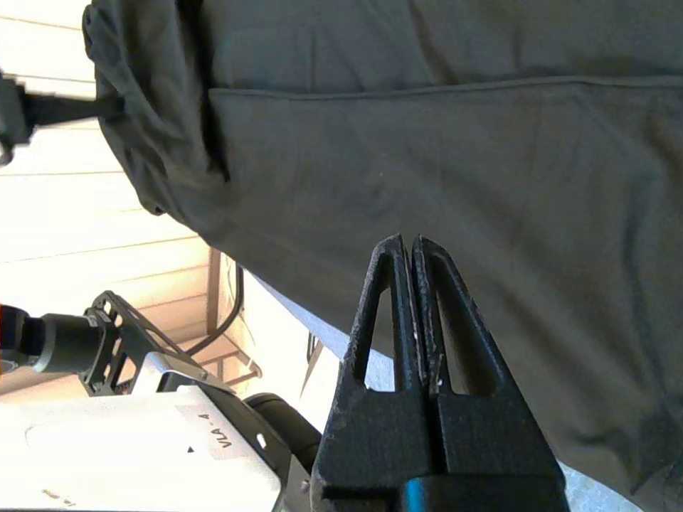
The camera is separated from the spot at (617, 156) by 167 mm.
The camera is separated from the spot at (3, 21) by 1019 mm.
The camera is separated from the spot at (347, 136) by 272 mm.
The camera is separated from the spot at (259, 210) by 369 mm.
